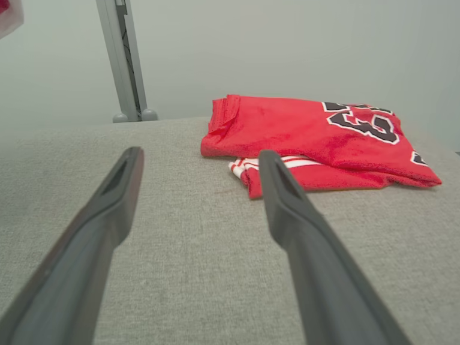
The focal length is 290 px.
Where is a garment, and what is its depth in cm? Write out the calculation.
Location: (342, 146)
Endpoints: (201, 143), (421, 158)
Apparent size = sqrt((421 - 201)^2 + (158 - 143)^2) = 221 px
Physical size: about 22.1 cm
Depth = focal length * physical size / apparent size = 290 * 22.1 / 221 = 29.0 cm
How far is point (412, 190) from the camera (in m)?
0.27
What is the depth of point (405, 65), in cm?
67.3
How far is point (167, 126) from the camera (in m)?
0.41
